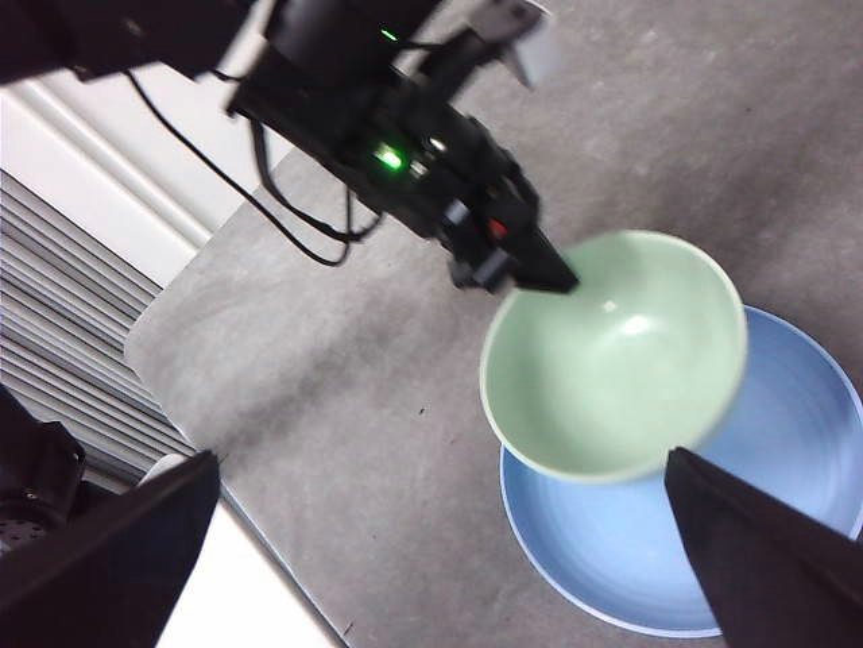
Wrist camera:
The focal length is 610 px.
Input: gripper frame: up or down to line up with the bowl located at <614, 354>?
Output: Move the gripper down.
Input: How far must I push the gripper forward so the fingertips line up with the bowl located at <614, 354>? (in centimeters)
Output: About 21.8 centimeters along the axis.
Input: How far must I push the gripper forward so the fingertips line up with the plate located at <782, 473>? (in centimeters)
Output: About 16.8 centimeters along the axis.
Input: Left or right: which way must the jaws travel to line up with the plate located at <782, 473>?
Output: For the plate located at <782, 473>, it's right.
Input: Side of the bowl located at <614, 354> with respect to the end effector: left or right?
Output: Confirmed: right.
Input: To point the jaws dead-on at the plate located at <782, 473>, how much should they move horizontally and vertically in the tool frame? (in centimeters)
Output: Shift 18.0 centimeters right and 11.9 centimeters down.
